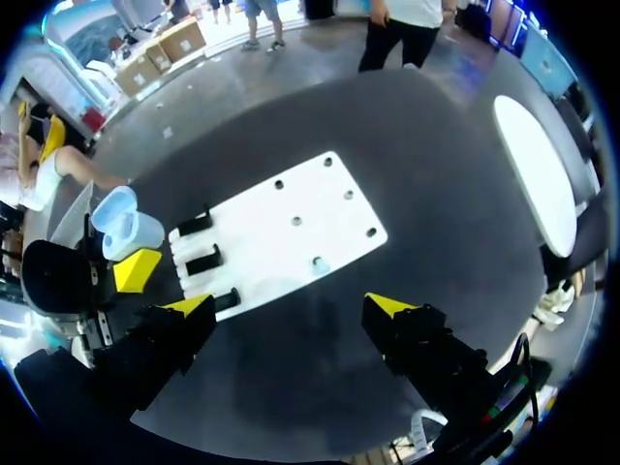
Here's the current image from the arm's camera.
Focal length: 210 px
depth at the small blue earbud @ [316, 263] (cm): 25.3
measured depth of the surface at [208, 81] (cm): 154.8
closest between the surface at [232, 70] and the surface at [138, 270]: surface at [138, 270]
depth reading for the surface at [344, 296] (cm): 24.5
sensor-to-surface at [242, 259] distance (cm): 26.7
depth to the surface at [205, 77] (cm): 159.4
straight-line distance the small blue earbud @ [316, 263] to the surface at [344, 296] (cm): 5.6
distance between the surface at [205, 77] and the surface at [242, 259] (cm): 229.4
